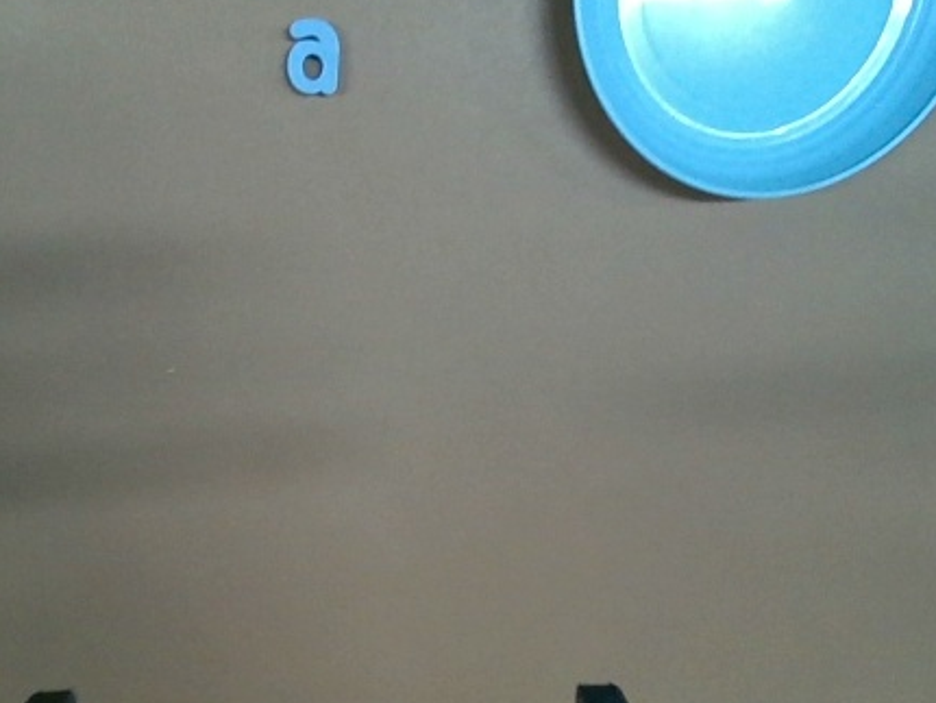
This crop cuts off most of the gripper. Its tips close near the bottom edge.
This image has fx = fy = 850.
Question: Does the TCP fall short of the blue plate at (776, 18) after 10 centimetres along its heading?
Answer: yes

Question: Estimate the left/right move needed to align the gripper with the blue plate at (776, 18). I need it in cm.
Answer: 20.0 centimetres right

